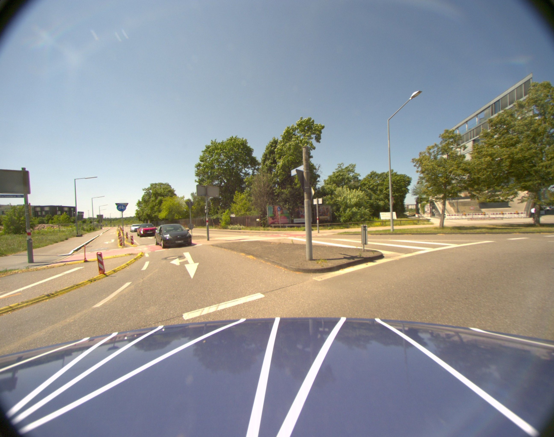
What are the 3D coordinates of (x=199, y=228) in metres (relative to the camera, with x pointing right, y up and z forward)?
(-15.82, -1.55, 39.34)

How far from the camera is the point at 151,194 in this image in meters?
66.5

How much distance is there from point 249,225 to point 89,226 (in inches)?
1732

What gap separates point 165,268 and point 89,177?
109 ft

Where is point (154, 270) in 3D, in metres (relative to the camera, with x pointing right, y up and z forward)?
(-4.51, -1.81, 7.12)

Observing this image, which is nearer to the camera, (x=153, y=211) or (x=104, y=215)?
(x=153, y=211)

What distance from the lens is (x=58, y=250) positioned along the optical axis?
13792 mm

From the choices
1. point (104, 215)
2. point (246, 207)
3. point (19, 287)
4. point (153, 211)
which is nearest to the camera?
point (19, 287)

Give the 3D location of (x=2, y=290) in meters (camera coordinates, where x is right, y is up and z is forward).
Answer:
(-8.10, -2.05, 5.73)

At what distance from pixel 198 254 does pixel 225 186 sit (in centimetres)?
3595

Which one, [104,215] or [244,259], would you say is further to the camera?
[104,215]

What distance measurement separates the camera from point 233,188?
5347 centimetres

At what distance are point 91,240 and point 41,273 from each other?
1694 centimetres

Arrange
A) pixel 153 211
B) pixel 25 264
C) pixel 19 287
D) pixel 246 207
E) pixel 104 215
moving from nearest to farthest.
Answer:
pixel 19 287 < pixel 25 264 < pixel 246 207 < pixel 153 211 < pixel 104 215

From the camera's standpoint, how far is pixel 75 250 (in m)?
13.5

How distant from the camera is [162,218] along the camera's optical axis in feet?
170

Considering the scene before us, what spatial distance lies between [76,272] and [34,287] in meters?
1.68

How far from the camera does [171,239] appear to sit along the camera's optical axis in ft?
37.8

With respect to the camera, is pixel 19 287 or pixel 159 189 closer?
pixel 19 287

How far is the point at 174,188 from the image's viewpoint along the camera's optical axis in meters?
60.8

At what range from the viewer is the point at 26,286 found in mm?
5985

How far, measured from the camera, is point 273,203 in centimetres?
2849

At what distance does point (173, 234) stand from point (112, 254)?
3.62 m
